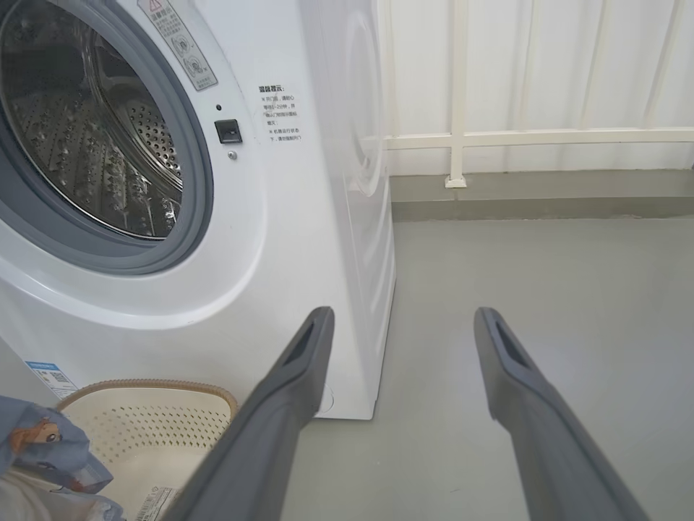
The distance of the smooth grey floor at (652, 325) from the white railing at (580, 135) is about 59.5 cm.
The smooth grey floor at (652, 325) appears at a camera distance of 60.0 cm.
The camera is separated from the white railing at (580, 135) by 94.0 cm.
